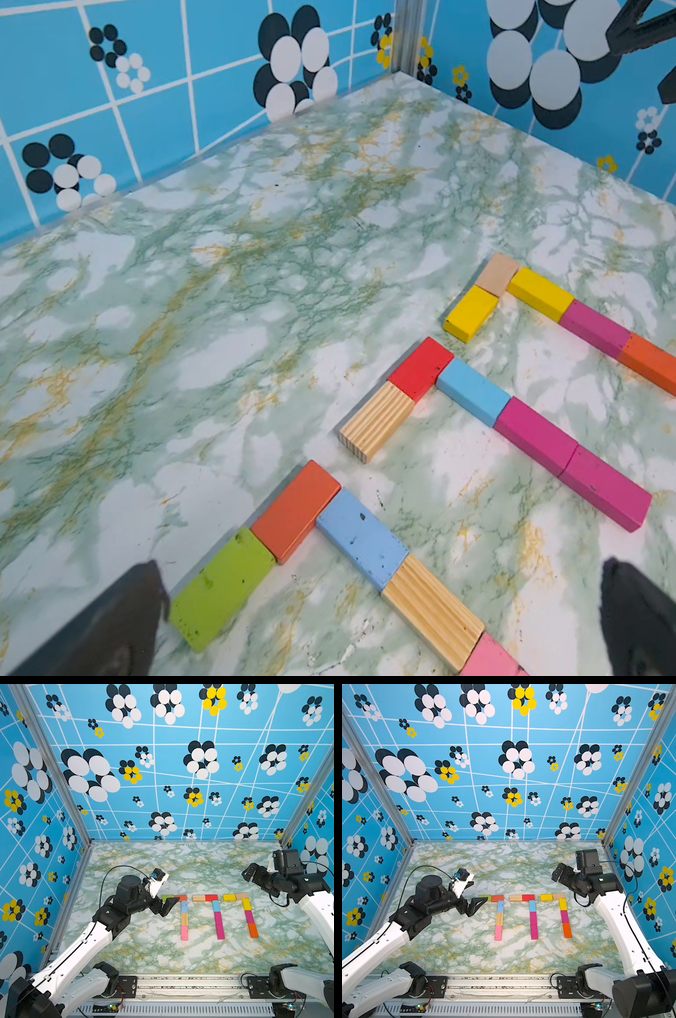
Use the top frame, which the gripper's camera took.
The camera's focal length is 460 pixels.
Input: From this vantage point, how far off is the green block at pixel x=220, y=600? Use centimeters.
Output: 28.4 cm or so.
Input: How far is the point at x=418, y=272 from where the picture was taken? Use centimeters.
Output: The point at x=418, y=272 sits about 47.9 cm away.
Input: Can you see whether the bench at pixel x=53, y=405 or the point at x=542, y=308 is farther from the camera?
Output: The point at x=542, y=308 is the more distant one.
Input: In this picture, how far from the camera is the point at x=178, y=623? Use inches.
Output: It's 10.9 in away.
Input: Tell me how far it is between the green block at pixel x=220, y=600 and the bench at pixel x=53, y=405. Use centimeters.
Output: About 20.4 cm.
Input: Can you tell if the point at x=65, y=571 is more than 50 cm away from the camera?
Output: No
